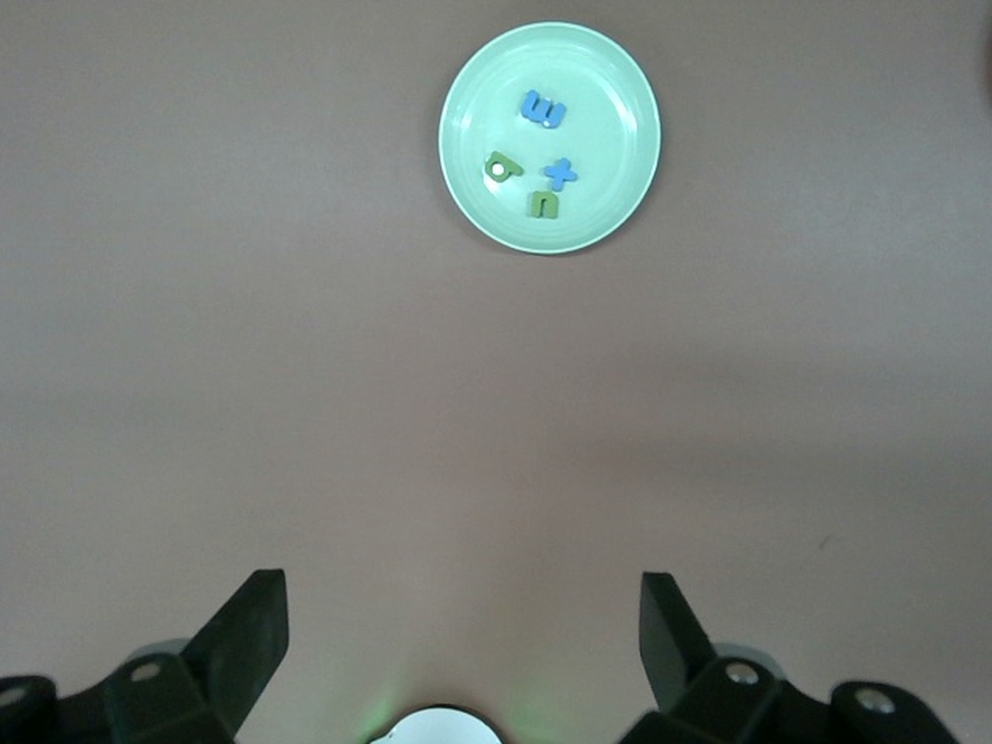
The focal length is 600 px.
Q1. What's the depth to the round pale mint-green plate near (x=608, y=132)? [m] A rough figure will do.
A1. About 0.56 m from the camera.

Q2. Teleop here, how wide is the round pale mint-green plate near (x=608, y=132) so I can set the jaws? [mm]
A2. 200 mm or so.

